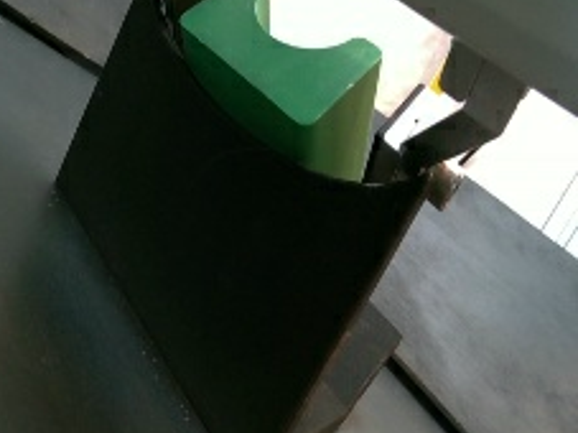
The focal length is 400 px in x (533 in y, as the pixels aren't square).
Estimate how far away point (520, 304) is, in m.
0.327
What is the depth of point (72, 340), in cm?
10.2
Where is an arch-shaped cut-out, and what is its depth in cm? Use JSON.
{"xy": [314, 105], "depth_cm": 10.8}
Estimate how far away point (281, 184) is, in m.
0.109
